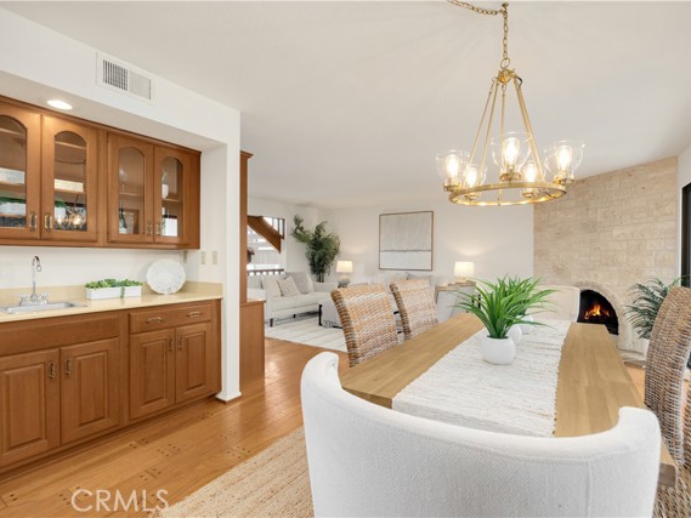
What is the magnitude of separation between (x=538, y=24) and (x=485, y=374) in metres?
1.66

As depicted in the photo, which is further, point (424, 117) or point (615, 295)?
point (615, 295)

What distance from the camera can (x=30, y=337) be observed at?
1.92 metres

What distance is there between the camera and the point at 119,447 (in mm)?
2235

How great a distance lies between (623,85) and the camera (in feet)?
7.83

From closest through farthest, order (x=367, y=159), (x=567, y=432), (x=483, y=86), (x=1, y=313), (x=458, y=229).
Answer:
(x=567, y=432) → (x=1, y=313) → (x=483, y=86) → (x=367, y=159) → (x=458, y=229)

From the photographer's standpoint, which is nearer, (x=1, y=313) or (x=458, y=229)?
(x=1, y=313)

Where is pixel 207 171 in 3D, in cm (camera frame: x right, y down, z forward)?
(-112, -71, 301)

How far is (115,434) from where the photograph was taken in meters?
2.34

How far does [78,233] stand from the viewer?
7.62ft

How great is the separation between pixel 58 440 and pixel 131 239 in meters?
1.28

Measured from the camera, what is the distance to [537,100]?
2642 mm

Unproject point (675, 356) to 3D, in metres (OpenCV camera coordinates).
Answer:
(1.28, 0.38, 1.45)

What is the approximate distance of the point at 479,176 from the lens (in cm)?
211

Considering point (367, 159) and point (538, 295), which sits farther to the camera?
point (367, 159)

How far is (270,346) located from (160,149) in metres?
2.75

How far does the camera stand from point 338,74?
90.2 inches

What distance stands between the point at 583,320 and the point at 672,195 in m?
1.96

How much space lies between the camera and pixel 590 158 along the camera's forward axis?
162 inches

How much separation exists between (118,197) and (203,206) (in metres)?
0.64

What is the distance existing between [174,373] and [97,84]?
187cm

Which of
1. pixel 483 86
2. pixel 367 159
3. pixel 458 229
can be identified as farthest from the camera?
pixel 458 229

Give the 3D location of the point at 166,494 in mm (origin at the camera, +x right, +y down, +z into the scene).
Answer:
(-879, 1160, 1826)
